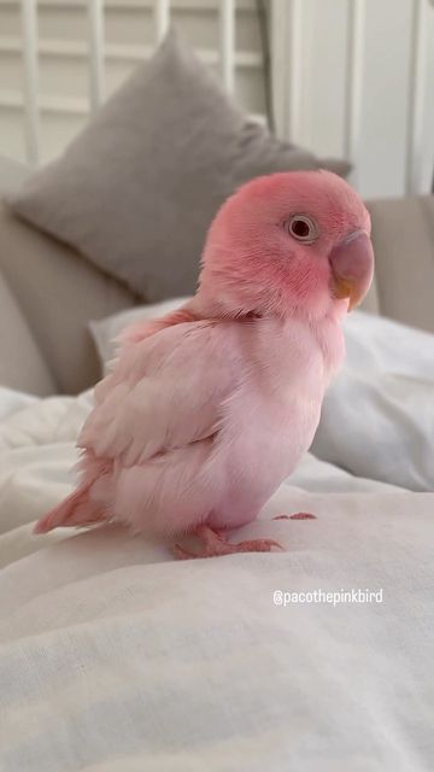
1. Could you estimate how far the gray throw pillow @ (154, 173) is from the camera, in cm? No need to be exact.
247 cm
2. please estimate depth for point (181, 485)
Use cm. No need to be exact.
111 cm
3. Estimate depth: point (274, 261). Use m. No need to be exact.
1.12 m
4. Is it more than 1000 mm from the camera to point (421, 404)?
yes
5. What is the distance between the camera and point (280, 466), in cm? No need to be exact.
111 cm
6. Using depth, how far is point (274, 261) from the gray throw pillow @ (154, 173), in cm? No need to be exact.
139 cm
